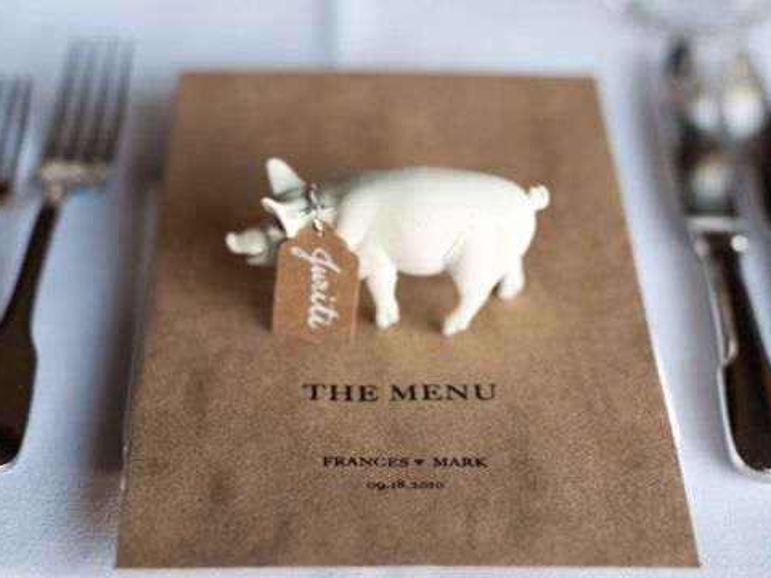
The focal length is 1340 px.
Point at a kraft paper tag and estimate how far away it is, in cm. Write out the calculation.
Location: (317, 288)
Endpoints: (310, 225), (317, 342)
Span in pixels = sqrt((317 - 310)^2 + (342 - 225)^2) = 117 px
Actual span: about 3.2 cm
Distance = focal length * actual span / span in pixels = 1340 * 3.2 / 117 = 36.6 cm
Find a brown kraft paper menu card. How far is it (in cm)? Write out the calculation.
Location: (397, 390)
Endpoints: (156, 275), (672, 443)
Span in pixels = sqrt((672 - 156)^2 + (443 - 275)^2) = 543 px
Actual span: about 14.9 cm
Distance = focal length * actual span / span in pixels = 1340 * 14.9 / 543 = 36.8 cm
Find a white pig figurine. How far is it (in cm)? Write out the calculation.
Location: (412, 230)
Endpoints: (228, 233), (530, 240)
Span in pixels = sqrt((530 - 228)^2 + (240 - 233)^2) = 302 px
Actual span: about 8.1 cm
Distance = focal length * actual span / span in pixels = 1340 * 8.1 / 302 = 35.9 cm
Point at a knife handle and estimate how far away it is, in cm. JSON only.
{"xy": [747, 368], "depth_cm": 38.5}
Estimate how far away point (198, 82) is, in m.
0.454
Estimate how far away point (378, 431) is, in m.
0.359
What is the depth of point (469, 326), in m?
0.384
